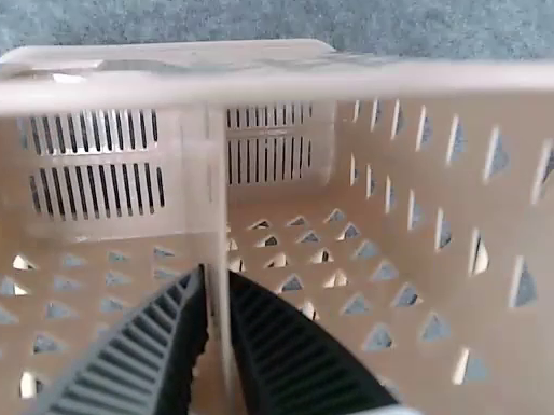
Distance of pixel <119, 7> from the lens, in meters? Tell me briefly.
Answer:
Pixel <119, 7> sits 0.219 m from the camera.
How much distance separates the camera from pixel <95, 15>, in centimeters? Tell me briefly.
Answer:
Seen from the camera, pixel <95, 15> lies at a depth of 21.7 cm.
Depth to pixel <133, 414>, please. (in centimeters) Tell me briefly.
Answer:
From where the picture was taken, pixel <133, 414> is about 8.4 cm away.
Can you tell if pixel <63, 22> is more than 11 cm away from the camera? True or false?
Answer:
true
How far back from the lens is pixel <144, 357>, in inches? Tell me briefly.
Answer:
In camera coordinates, pixel <144, 357> has a depth of 3.8 in.
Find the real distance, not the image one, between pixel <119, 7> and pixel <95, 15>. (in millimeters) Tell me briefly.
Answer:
The straight-line distance between pixel <119, 7> and pixel <95, 15> is 11 mm.
